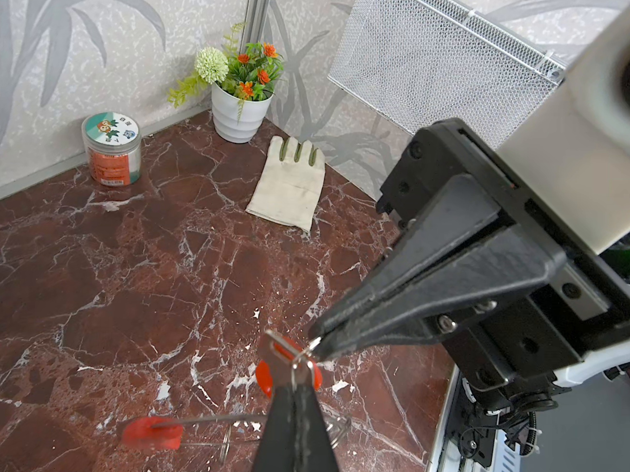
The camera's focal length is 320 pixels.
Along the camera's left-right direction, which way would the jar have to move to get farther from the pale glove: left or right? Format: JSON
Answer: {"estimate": "left"}
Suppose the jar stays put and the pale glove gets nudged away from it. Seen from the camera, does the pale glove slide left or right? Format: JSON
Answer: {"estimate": "right"}
